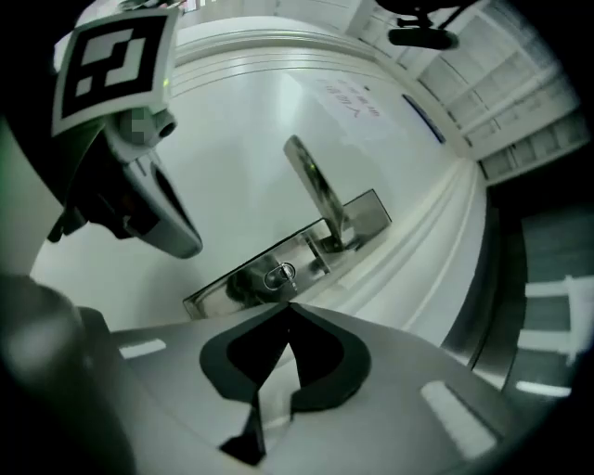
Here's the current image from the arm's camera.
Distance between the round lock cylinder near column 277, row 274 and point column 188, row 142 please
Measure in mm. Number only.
260

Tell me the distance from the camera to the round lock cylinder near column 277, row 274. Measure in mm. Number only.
162

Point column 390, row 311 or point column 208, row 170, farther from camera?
point column 208, row 170

